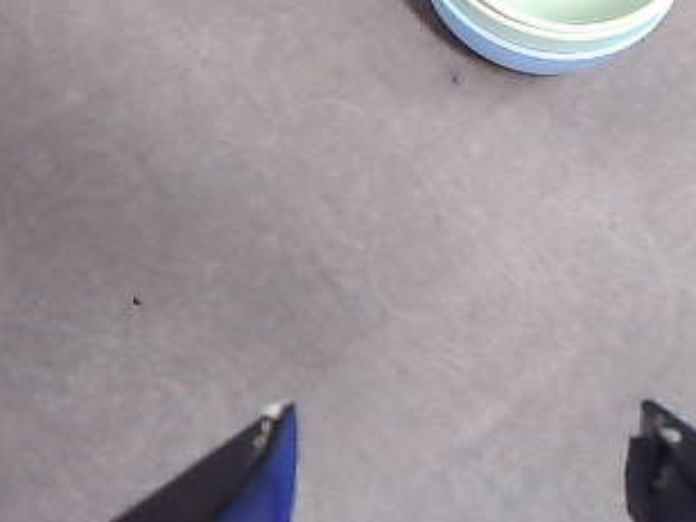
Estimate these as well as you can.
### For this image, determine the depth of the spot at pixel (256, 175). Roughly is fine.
roughly 500 millimeters

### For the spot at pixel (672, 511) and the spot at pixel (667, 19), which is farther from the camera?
the spot at pixel (667, 19)

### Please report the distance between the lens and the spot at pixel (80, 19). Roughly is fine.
roughly 521 millimeters

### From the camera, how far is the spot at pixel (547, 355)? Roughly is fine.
roughly 483 millimeters

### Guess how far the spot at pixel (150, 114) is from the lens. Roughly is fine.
roughly 507 millimeters

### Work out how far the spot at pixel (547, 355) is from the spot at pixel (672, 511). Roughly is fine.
roughly 381 millimeters

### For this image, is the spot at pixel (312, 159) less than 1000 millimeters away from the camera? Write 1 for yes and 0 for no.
1

